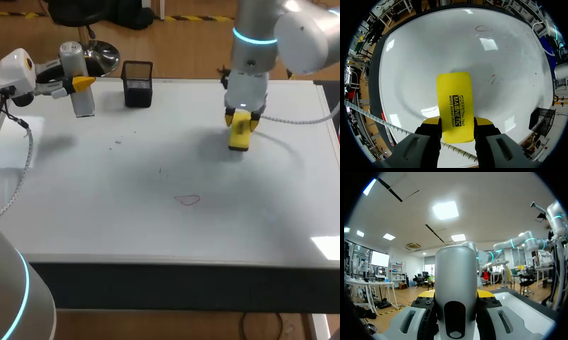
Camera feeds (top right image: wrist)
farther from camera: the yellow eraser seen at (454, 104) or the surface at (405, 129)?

the surface at (405, 129)

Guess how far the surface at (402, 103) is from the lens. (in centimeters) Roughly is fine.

14 cm

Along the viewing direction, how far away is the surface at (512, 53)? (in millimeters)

157 mm

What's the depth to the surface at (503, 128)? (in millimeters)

143 mm

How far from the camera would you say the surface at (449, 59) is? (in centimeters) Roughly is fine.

15 cm

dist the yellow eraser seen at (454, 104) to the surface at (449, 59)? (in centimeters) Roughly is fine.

10 cm

